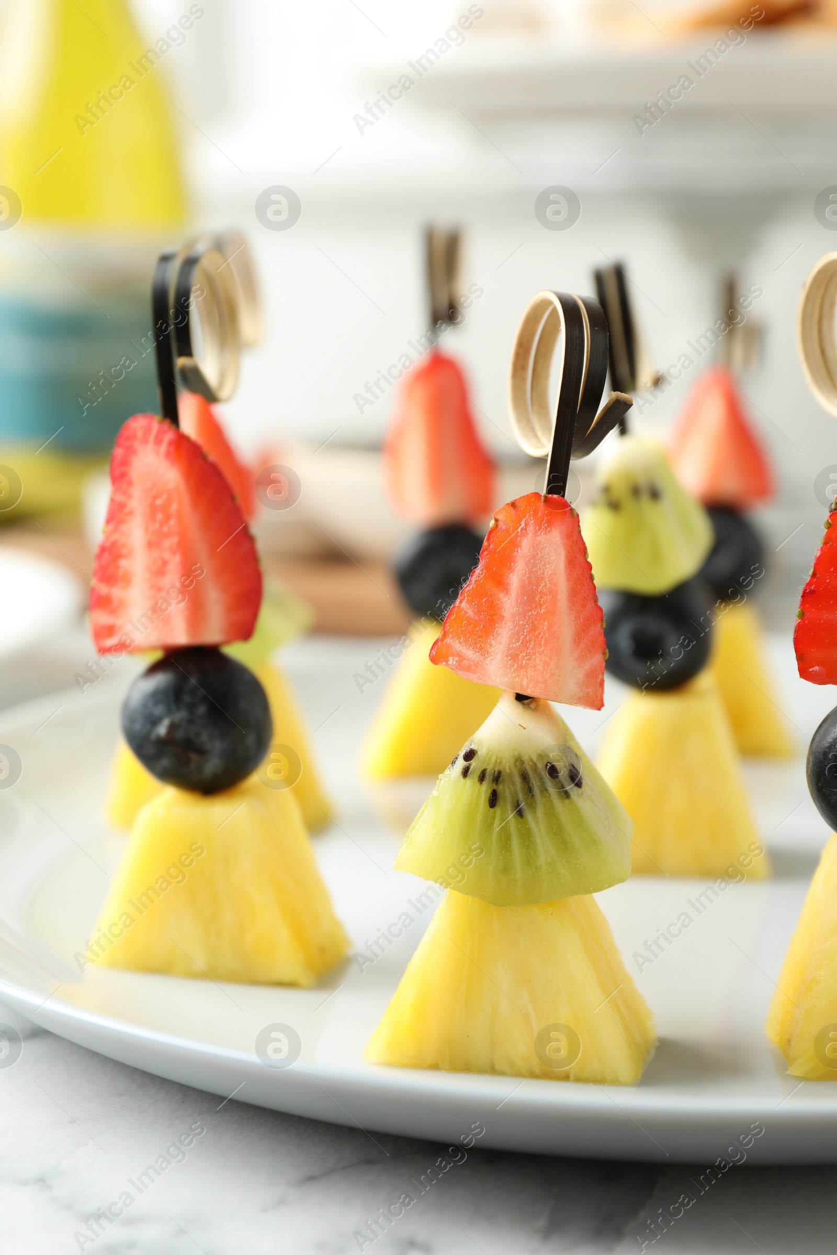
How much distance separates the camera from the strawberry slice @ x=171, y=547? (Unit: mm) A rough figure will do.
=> 270
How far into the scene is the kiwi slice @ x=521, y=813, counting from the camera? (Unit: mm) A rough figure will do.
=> 244
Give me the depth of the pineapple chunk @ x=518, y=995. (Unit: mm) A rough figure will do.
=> 244
